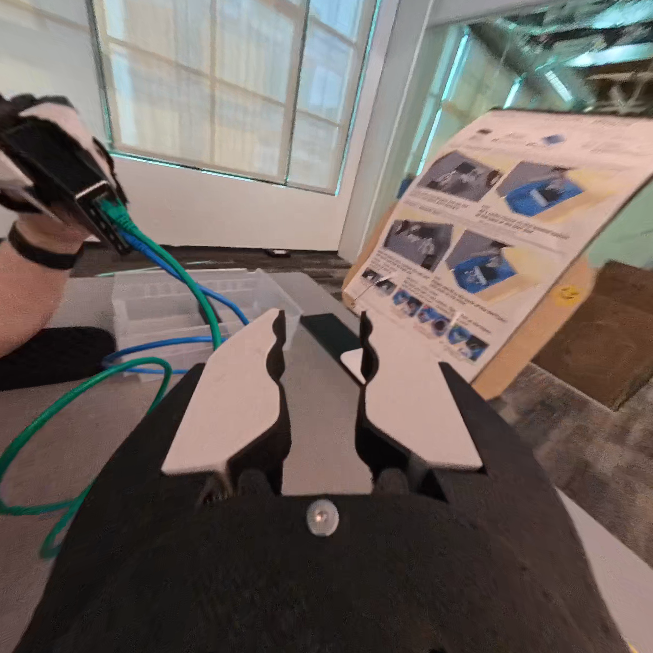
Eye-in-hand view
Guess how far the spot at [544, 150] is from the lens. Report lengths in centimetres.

The camera is 38.8 cm from the spot at [544, 150].

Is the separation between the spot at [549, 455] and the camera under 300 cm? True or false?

True.

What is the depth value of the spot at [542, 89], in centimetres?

Depth: 449.4 cm.

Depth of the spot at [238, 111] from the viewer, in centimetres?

250.0 cm.

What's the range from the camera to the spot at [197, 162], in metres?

That's 2.521 m.

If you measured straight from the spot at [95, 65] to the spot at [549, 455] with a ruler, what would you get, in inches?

Around 150.8 in, point to point.

